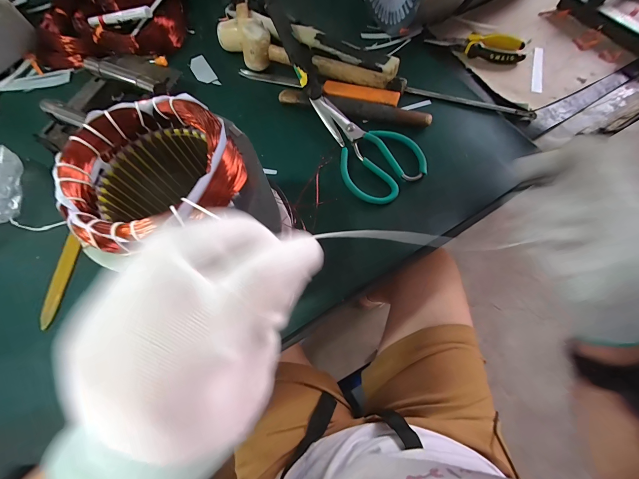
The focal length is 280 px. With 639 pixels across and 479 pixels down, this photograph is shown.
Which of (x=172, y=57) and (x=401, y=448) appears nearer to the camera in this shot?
(x=401, y=448)

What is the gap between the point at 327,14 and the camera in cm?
63.0

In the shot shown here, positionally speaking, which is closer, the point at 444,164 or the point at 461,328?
the point at 444,164

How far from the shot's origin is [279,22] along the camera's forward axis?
0.44 meters

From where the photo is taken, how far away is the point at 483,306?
1.15 metres

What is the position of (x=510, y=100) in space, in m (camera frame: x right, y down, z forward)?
(0.296, -0.216, 0.435)

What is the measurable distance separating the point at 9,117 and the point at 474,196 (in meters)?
0.77

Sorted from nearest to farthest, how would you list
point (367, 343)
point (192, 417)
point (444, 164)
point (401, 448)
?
point (192, 417), point (401, 448), point (444, 164), point (367, 343)

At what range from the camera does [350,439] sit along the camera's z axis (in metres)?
0.39

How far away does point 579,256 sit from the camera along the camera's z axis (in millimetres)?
237

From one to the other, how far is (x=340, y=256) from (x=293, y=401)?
291 mm

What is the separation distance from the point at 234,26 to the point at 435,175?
41.1cm

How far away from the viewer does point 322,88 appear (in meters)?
0.44

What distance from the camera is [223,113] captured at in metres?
0.46

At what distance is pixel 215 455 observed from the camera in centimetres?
11.1

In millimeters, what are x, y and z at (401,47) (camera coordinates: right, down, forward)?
(144, -336, 492)

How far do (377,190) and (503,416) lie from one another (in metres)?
1.06

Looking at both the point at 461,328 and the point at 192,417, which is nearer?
the point at 192,417

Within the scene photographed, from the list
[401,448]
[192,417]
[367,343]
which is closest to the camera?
[192,417]

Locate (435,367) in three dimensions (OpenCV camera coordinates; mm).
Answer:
(196, 216, 475)

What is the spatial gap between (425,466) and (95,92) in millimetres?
662

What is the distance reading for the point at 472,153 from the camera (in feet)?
1.31

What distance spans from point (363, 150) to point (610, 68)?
1.472 feet
